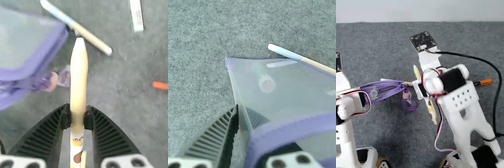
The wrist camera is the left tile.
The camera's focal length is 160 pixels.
### At what distance from the camera does the pen at (78, 80) appear?
The depth is 4.2 in.

### Depth to the spot at (111, 22), please.
The depth is 11.1 in.

### So how far away from us is the spot at (64, 13) in this picture?
Roughly 11.3 in from the viewpoint.

### How far does the camera sit from the spot at (114, 53)?
About 11.1 in.

### Please tell me the depth of the spot at (76, 71) as seen from the camera.
Close to 4.1 in.

